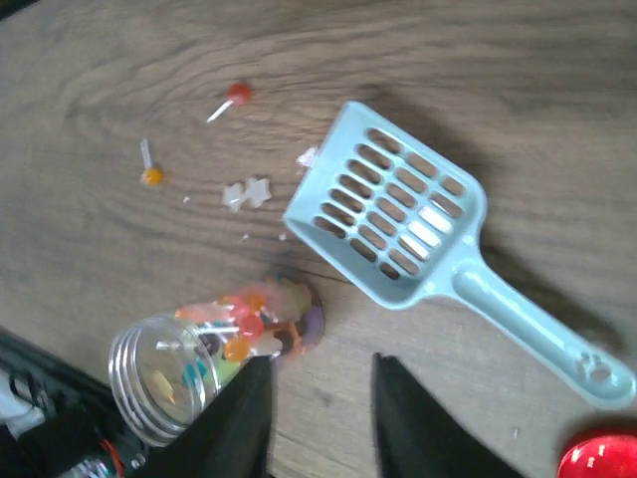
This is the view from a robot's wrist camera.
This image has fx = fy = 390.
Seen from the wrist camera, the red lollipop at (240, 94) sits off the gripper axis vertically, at 0.05 m up.
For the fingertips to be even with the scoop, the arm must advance 0.16 m.
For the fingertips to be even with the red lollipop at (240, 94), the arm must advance 0.22 m.
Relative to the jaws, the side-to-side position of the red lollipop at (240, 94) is 0.06 m to the left.
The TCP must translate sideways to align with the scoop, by 0.04 m to the right.
